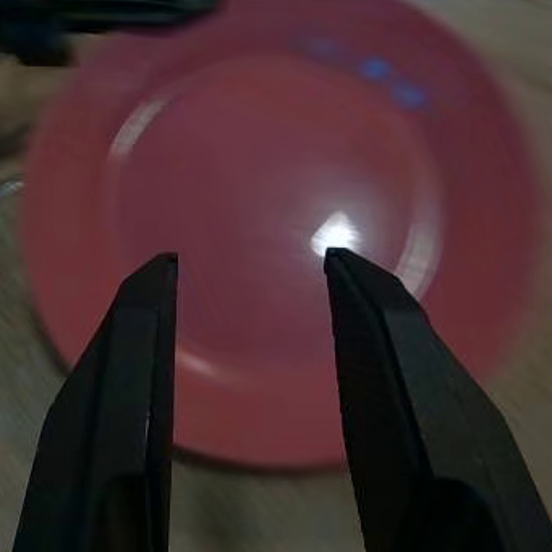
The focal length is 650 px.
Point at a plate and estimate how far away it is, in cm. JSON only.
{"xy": [282, 214], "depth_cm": 29.3}
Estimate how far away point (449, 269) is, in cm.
27.1
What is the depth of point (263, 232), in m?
0.289
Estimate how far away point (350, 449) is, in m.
0.087
